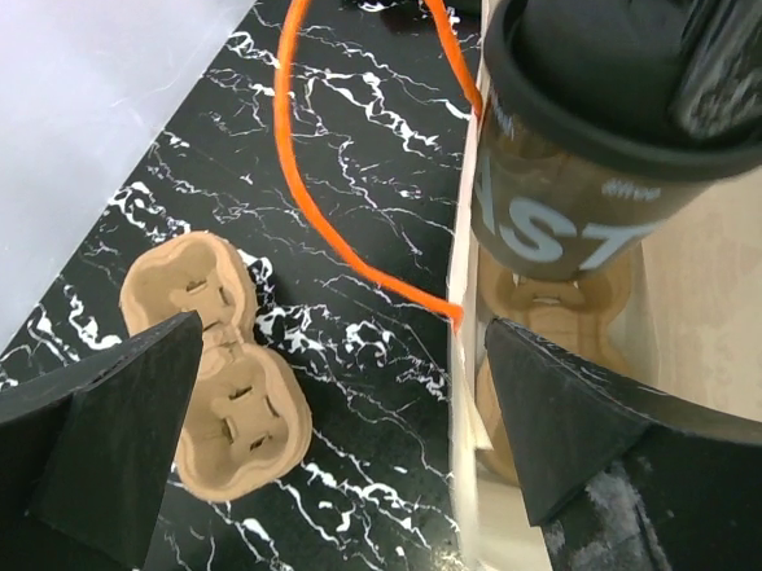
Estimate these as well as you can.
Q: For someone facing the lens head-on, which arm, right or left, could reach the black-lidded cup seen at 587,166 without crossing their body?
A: left
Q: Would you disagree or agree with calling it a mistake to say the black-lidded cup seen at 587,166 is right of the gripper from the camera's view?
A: disagree
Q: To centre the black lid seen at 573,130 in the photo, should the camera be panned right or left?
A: right
